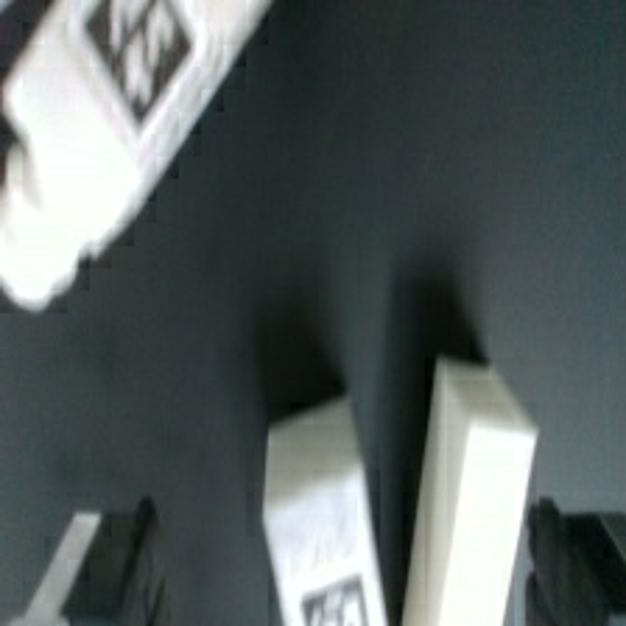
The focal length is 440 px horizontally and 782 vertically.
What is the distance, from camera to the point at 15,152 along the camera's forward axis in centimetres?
11.7

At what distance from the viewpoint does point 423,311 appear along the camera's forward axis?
15.5 cm

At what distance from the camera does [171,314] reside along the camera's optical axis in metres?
0.150

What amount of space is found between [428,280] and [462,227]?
1.5cm

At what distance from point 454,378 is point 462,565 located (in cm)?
3.4

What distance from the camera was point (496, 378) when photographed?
15.2 centimetres

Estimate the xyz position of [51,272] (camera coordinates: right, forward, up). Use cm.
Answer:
(-7.4, 12.3, 0.6)

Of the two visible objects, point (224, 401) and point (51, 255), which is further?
point (224, 401)

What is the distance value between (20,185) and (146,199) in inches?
1.38

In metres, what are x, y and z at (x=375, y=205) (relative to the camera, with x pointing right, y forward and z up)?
(0.019, 0.147, 0.019)

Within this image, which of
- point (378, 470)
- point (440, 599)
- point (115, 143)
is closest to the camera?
point (115, 143)

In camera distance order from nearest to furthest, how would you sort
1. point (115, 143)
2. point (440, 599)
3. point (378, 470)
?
point (115, 143) → point (440, 599) → point (378, 470)

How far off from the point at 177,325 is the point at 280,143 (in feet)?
0.162

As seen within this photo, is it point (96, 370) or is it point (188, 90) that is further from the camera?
point (96, 370)

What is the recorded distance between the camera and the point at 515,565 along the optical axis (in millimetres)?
177

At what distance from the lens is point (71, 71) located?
107 mm

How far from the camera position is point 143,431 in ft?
0.512

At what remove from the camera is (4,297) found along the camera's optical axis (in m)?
0.145

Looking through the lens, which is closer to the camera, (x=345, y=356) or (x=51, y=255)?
(x=51, y=255)

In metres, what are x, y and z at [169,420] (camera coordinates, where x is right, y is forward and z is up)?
(-0.052, 0.156, -0.022)

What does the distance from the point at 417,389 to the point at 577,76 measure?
0.255ft

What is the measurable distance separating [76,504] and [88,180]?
80 millimetres

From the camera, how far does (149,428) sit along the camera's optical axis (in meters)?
0.156
